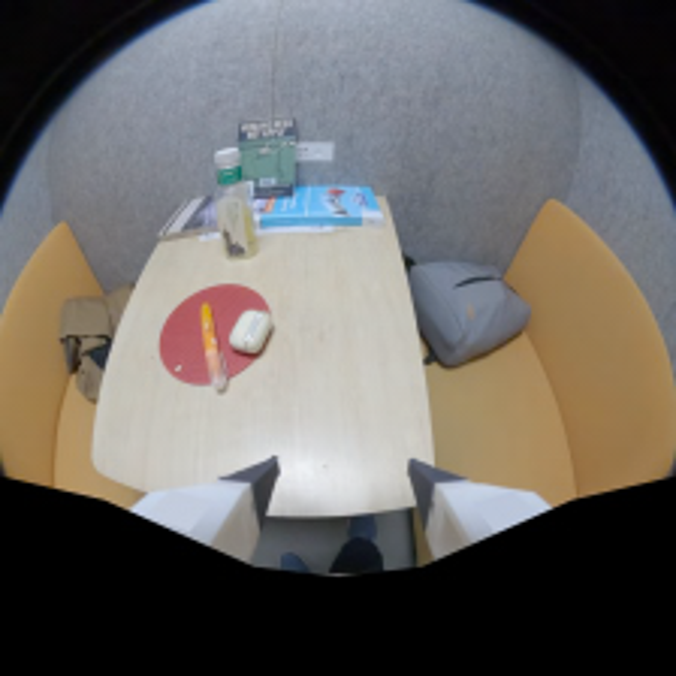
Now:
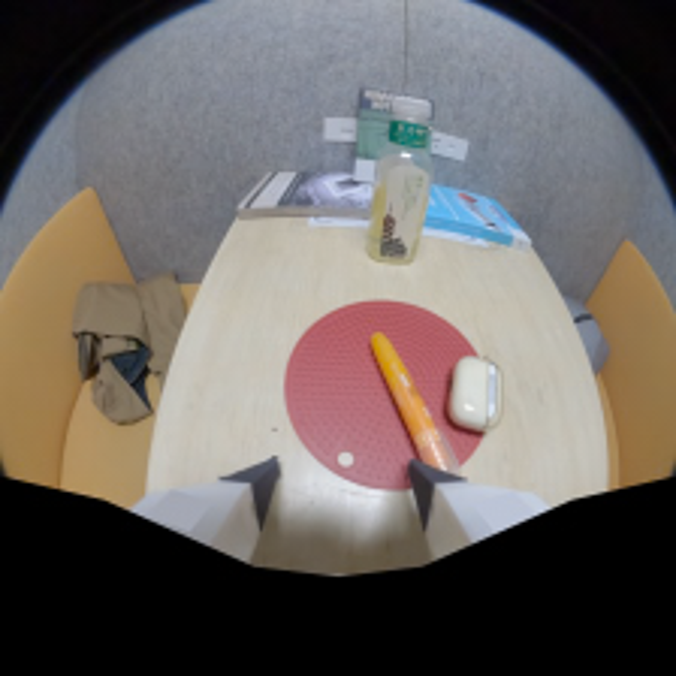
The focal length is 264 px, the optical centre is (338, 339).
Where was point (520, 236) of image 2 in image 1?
[373, 216]
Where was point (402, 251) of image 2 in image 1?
[242, 251]
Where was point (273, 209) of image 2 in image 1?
[179, 233]
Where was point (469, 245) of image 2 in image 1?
[313, 234]
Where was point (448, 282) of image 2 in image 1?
[274, 265]
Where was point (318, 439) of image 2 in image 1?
[168, 359]
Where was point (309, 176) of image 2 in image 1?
[210, 200]
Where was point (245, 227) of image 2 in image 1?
[163, 248]
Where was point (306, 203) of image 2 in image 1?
[199, 225]
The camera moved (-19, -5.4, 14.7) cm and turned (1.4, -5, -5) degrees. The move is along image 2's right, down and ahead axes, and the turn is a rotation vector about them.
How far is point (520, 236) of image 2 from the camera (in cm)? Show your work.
Match in image 1: (373, 216)
Lens distortion: too large to triangulate
Depth ≈ 35.9 cm
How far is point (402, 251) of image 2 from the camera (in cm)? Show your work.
Match in image 1: (242, 251)
Lens distortion: too large to triangulate
Depth ≈ 28.7 cm
